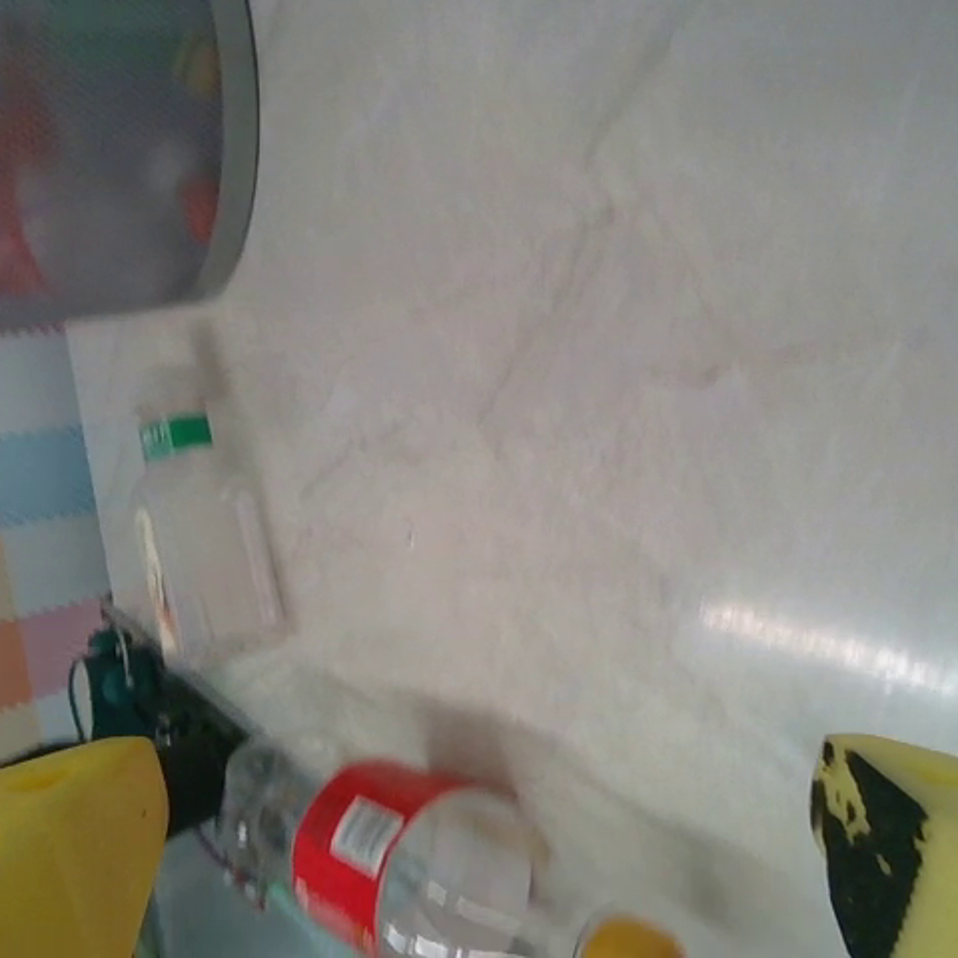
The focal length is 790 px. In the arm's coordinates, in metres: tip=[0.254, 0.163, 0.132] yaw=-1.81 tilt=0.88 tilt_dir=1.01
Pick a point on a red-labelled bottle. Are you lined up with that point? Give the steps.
Red-labelled bottle: at (394, 861)
Going straight down, the gripper lands at: (906, 556)
Gap right in the image: about -0.132 m
Gap up in the image: about -0.127 m
Image right, in the arm's axes = (cos(yaw), sin(yaw)) = (cos(-1.81), sin(-1.81)) = (-0.237, -0.972)
Image up, in the arm's axes = (-sin(yaw), cos(yaw)) = (0.972, -0.237)
Move = gap right * image right + gap up * image up = -0.132 * (-0.237, -0.972) + (-0.127) * (0.972, -0.237) = (-0.092, 0.158) m
New position = tip + move = (0.254, 0.163) + (-0.092, 0.158) = (0.162, 0.321) m
Length of the move = sqrt((-0.092)^2 + 0.158^2) = 0.183 m
Lined up (within 0.02 m)? 0.183 >= 0.02, so no
